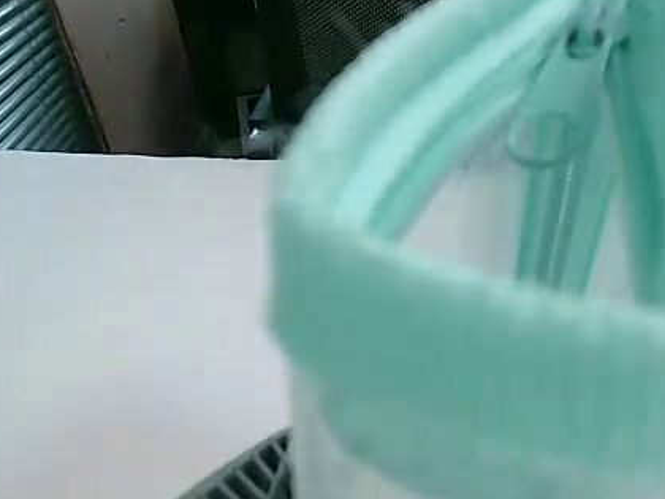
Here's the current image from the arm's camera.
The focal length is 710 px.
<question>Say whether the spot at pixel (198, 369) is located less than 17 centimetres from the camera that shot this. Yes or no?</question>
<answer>no</answer>
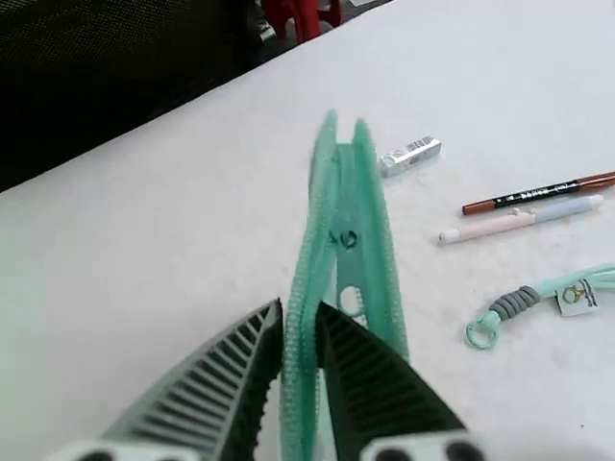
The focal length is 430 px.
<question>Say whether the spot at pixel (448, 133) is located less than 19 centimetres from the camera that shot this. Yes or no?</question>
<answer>no</answer>
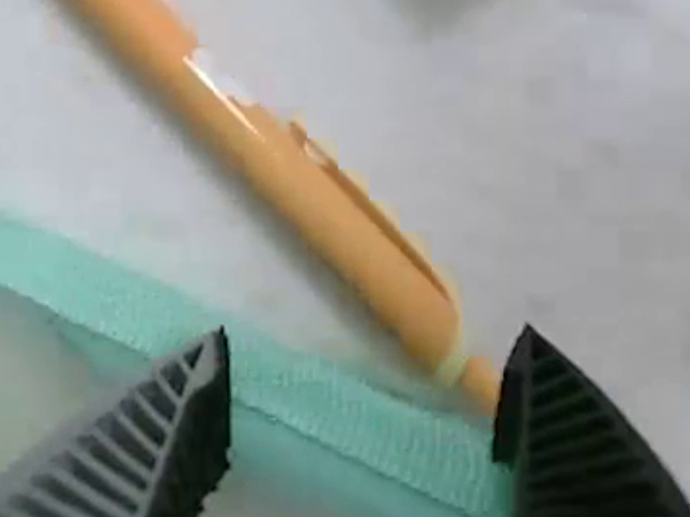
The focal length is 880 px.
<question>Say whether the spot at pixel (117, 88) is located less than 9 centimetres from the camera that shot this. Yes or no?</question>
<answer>no</answer>
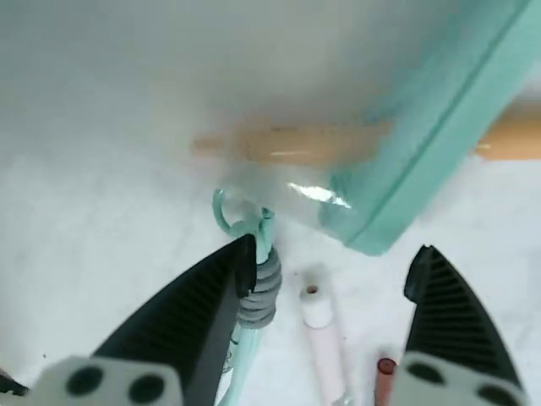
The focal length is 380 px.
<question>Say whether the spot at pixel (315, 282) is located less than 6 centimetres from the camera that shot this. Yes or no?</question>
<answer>no</answer>
